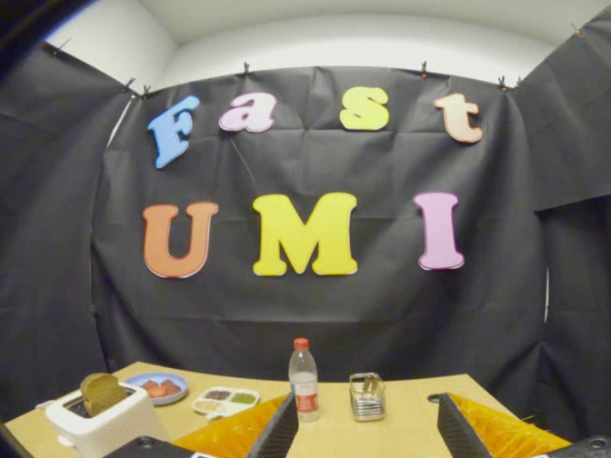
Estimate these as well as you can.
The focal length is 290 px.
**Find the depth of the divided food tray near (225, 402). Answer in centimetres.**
Looks like 60.1 centimetres.

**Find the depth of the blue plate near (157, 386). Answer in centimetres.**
Looks like 62.4 centimetres.

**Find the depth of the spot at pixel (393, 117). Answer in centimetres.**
Looks like 106.6 centimetres.

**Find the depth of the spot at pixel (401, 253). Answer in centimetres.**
Looks like 96.1 centimetres.

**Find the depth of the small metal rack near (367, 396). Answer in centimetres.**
Looks like 53.4 centimetres.

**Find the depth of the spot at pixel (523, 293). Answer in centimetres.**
Looks like 81.0 centimetres.

